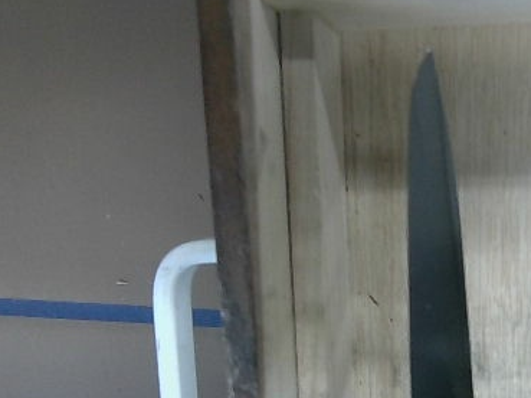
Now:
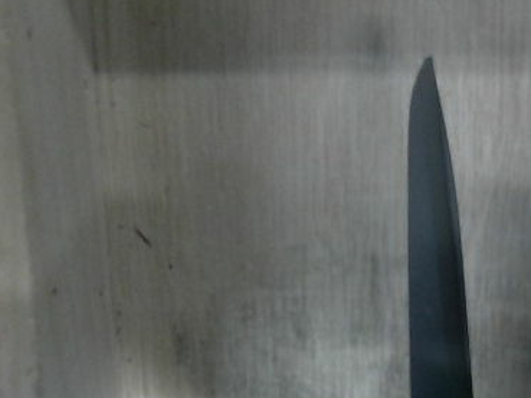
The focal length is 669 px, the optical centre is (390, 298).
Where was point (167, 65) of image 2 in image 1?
[394, 186]
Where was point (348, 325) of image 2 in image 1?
[515, 362]
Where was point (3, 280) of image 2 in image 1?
[307, 338]
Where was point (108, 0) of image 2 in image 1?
[356, 144]
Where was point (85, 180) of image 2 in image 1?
[342, 266]
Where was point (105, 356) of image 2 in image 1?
[348, 381]
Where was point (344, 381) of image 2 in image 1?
out of view
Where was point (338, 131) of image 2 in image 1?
[512, 229]
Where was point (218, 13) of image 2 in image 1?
hidden
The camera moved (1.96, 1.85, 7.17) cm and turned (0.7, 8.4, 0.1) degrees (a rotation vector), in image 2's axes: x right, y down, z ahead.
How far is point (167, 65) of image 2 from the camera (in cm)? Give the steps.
Same point in image 1: (394, 186)
Lens distortion: small
Corrected for the turn = (394, 186) rotated by (-0.7, -8.4, -0.1) degrees = (295, 193)
Disparity in x = 295 - 167 = 128 px
Pixels from centre = 295 - 390 = -95 px
Depth = (focal length · move right - pixels from centre · move ahead) / disparity = (669 · 1.96 - (-95) · 7.17) / 128 = (1311.24 - (-681.15)) / 128 = 1992.39 / 128 = 15.6 cm
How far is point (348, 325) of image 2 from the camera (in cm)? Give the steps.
Same point in image 1: (515, 362)
Lens distortion: small
Corrected for the turn = (515, 362) rotated by (-0.7, -8.4, -0.1) degrees = (416, 369)
Disparity in x = 416 - 348 = 68 px
Pixels from centre = 416 - 390 = 26 px
Depth = (focal length · move right - pixels from centre · move ahead) / disparity = (669 · 1.96 - 26 · 7.17) / 68 = (1311.24 - 186.42) / 68 = 1124.82 / 68 = 16.5 cm
